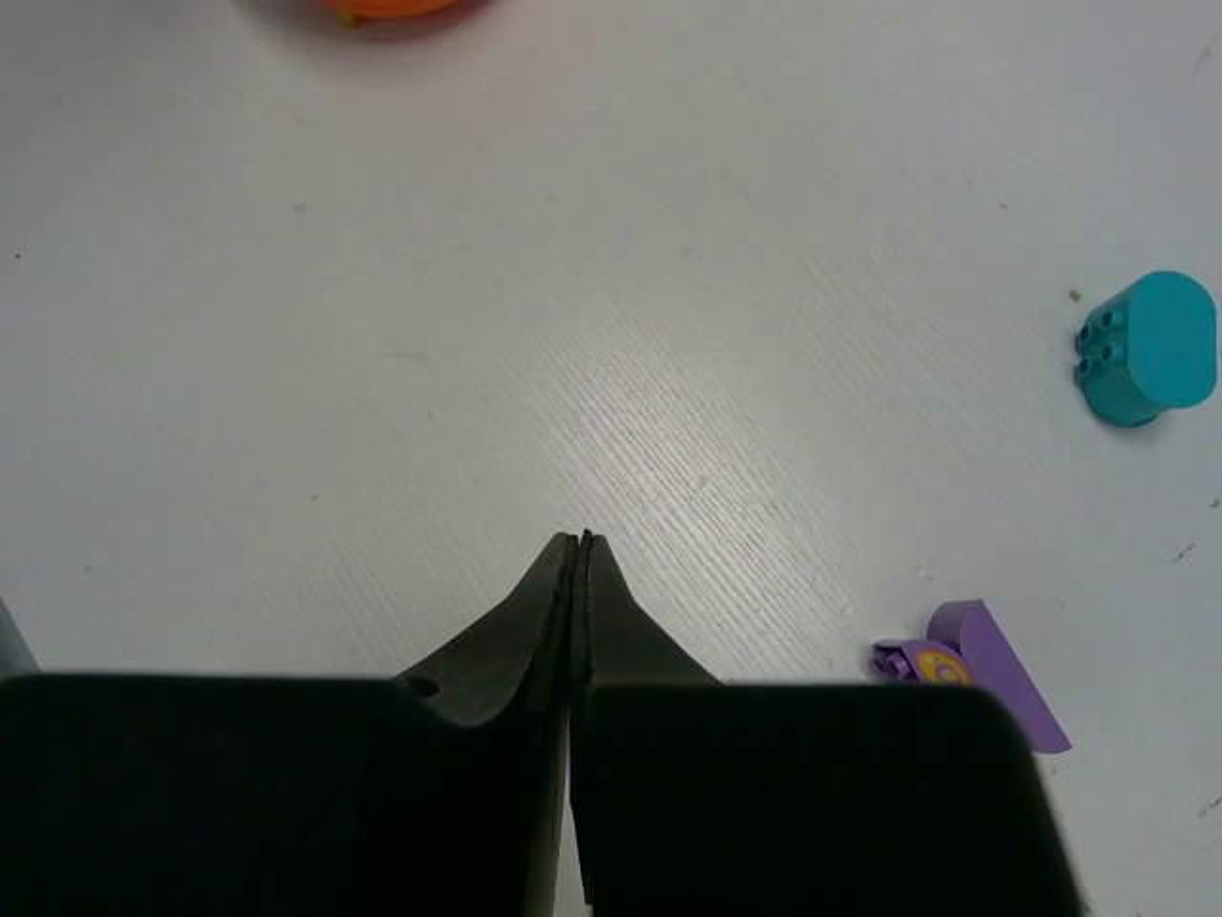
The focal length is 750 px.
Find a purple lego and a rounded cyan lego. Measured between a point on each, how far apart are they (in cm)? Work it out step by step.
Purple lego: pixel (965, 650), depth: about 29.0 cm
Rounded cyan lego: pixel (1148, 344), depth: about 31.8 cm
Difference in the image plane: about 15.5 cm
Depth difference = 31.8 - 29.0 = 2.8 cm
Total distance = sqrt(difference in the image plane^2 + depth difference^2) = sqrt(15.5^2 + 2.8^2) = 15.8 cm
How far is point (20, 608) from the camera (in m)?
0.32
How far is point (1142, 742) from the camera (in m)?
0.31
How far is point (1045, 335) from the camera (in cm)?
35.2
